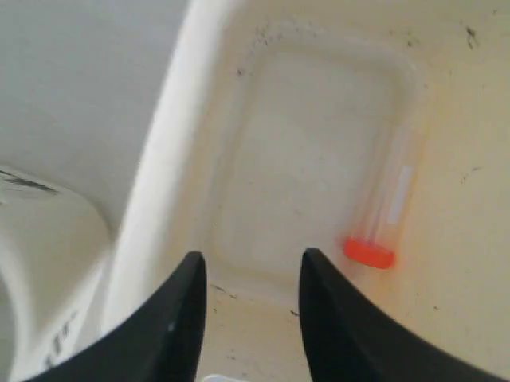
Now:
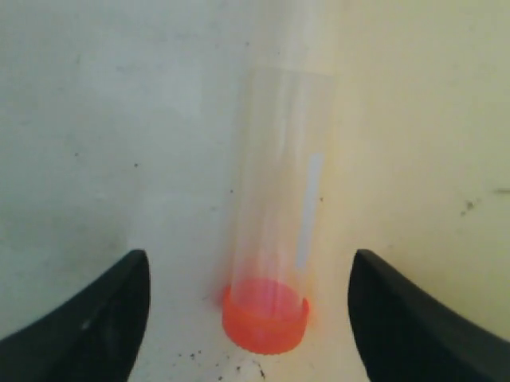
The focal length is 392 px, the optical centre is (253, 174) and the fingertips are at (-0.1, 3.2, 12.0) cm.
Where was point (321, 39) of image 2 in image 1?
[421, 115]
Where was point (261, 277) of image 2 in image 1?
[369, 225]
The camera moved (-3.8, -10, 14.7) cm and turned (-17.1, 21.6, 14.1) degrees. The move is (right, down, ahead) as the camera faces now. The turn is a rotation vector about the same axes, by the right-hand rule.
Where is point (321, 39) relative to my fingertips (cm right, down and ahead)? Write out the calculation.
In image 1: (421, 115)
Lens distortion: small
Without the rotation = (421, 115) rotated by (17.1, -21.6, -14.1) degrees = (239, -28)
Parallax in x = 239 - 321 = -82 px
Pixels from centre = 239 - 253 = -14 px
Depth = (focal length × move right - pixels from centre × move ahead) / parallax = (392 × (-3.8) - (-14) × 14.7) / (-82) = (-1489.6 - (-205.8)) / (-82) = -1283.8 / (-82) = 15.7 cm
Right of the camera = (x - centre x) × depth / focal length = (321 - 253) × 15.7 / 392 = 2.7 cm
Down from the camera = (y - centre y) × depth / focal length = (39 - 174) × 15.7 / 392 = -5.4 cm
Offset = (right, down, depth) - fingertips = (2.7, -5.4, 15.7) - (-0.1, 3.2, 12.0) = (2.8, -8.6, 3.7) cm
Between the fingers? no
